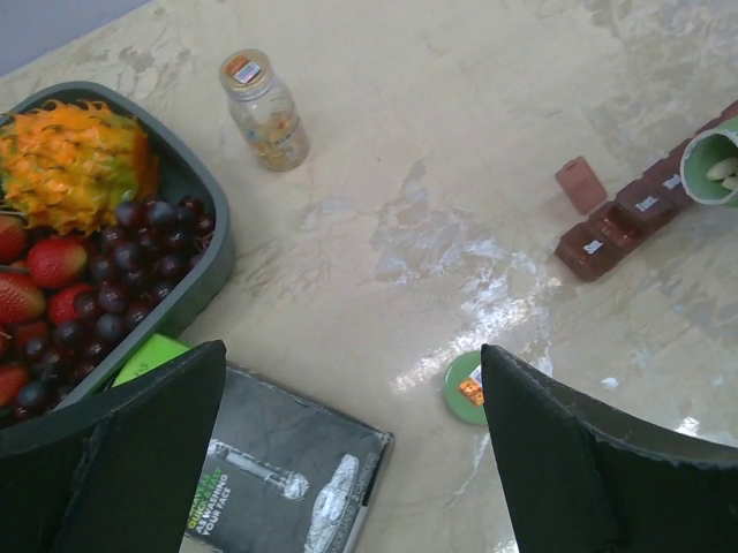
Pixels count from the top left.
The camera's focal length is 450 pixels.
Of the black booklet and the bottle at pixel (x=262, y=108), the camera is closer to the black booklet.
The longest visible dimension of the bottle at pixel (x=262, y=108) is 102 millimeters.
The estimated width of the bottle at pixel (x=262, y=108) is 49 millimeters.
